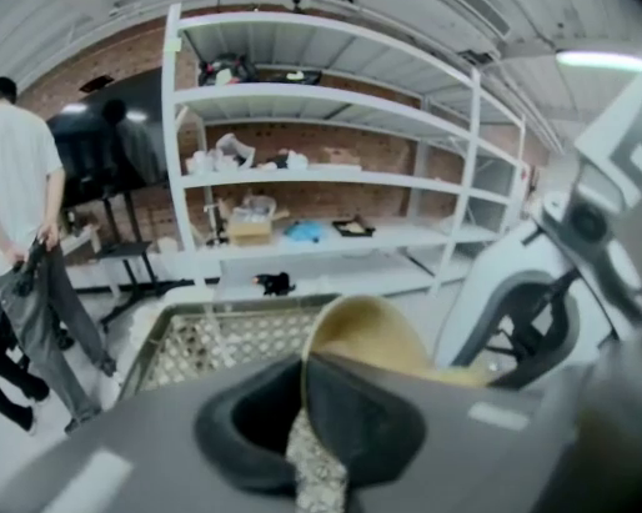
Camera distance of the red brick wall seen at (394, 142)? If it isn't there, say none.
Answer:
156.2 centimeters.
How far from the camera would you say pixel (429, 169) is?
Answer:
174.5 centimeters.
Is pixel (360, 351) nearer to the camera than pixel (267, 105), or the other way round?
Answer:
Pixel (360, 351).
